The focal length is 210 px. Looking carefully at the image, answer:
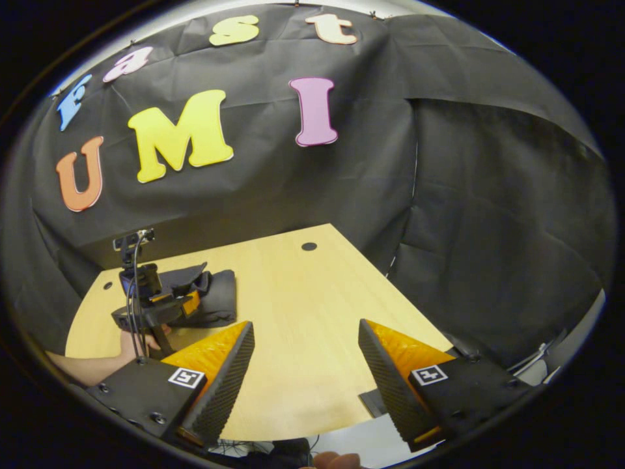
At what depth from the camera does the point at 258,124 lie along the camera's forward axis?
56.4 centimetres

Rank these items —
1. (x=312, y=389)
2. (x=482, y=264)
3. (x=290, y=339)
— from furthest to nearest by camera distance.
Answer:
(x=482, y=264) > (x=290, y=339) > (x=312, y=389)

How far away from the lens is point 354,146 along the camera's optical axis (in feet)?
2.422

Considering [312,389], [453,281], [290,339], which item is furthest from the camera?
[453,281]

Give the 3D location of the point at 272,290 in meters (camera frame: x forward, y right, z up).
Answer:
(0.534, -0.107, -0.169)

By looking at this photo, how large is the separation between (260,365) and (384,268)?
37.39 inches

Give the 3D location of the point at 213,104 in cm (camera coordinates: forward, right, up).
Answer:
(47.5, -30.2, 46.6)

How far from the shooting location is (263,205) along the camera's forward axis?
73.6 centimetres

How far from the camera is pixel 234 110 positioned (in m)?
0.511

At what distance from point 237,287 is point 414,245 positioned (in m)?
0.854

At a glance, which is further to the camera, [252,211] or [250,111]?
[252,211]

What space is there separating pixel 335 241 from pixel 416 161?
0.560 meters

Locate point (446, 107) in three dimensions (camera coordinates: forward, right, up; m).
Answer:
(0.547, 0.548, 0.585)

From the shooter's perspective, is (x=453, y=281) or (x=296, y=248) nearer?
(x=296, y=248)

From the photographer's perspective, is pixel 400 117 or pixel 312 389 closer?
pixel 312 389

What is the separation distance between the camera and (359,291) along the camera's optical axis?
50.7 cm

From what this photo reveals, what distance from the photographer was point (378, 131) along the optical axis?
28.60 inches

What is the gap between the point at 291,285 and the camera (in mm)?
549

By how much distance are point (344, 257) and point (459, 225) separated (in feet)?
1.856

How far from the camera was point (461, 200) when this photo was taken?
0.698 metres

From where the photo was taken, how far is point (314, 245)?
742 mm

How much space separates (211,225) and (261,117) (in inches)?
18.21

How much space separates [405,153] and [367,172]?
8.31 inches
